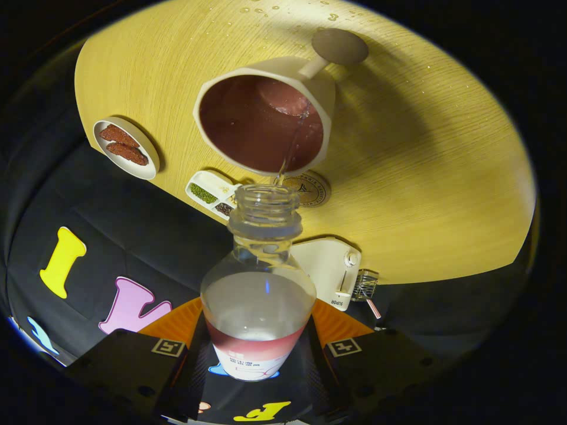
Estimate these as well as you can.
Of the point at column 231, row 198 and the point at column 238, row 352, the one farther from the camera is the point at column 231, row 198.
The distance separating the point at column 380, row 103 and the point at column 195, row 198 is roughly 40.5 centimeters.
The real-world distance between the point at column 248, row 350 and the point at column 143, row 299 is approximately 63.1 centimeters.
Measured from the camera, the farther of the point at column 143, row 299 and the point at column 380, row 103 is the point at column 143, row 299.
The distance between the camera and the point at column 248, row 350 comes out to 7.7 centimeters.
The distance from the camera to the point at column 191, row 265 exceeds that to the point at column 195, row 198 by 16.4 centimeters.
